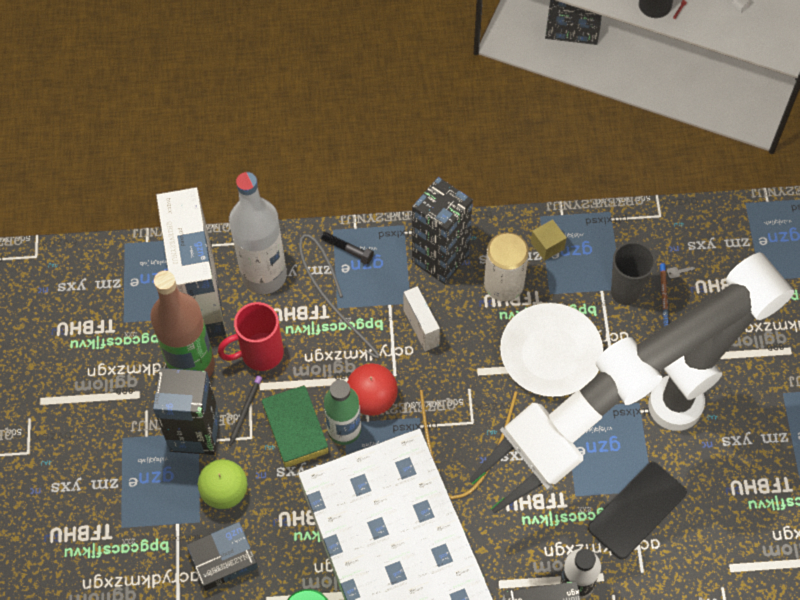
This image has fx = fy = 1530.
[request] What's farther from the viewpoint: the point at column 295, row 37 or the bottle near column 257, row 239?
1. the point at column 295, row 37 2. the bottle near column 257, row 239
[reply] 1. the point at column 295, row 37
[request] What is the true 3D distance from the bottle near column 257, row 239 to the cup near column 630, row 271?
1. 0.62 m 2. 0.26 m 3. 0.40 m
[reply] 1. 0.62 m
[request] Which has the larger depth value, the bolt near column 349, row 247 or the point at column 219, row 209?
1. the bolt near column 349, row 247 2. the point at column 219, row 209
[reply] 2. the point at column 219, row 209
[request] Not the pixel distance, the real one: how far is the bolt near column 349, row 247 from the mug near column 256, row 328?
1. 0.36 m 2. 0.61 m 3. 1.05 m 4. 0.21 m
[reply] 4. 0.21 m
[request] Between the point at column 91, row 168 and the point at column 295, row 37, how far is it?
1. 1.01 m 2. 1.69 m 3. 0.60 m
[reply] 3. 0.60 m
